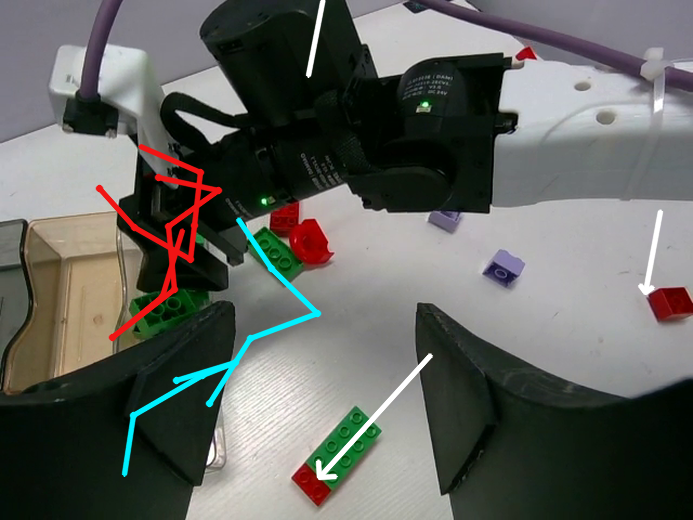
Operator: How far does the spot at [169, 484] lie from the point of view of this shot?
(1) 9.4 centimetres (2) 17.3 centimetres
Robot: (1) 9.4 centimetres
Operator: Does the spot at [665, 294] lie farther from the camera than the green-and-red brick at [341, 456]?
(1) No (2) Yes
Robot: (2) Yes
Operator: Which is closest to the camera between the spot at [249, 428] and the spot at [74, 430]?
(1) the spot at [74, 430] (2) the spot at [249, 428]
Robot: (1) the spot at [74, 430]
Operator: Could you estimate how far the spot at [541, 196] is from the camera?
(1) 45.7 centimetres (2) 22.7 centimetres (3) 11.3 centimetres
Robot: (2) 22.7 centimetres
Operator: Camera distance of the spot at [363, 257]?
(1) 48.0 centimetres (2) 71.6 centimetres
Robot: (1) 48.0 centimetres
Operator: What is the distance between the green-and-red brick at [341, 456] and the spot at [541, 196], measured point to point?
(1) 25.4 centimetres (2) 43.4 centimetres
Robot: (1) 25.4 centimetres
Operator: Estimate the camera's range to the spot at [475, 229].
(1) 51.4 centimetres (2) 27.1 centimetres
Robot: (1) 51.4 centimetres
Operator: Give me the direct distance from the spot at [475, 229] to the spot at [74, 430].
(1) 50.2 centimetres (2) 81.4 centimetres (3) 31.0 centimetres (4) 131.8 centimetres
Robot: (1) 50.2 centimetres
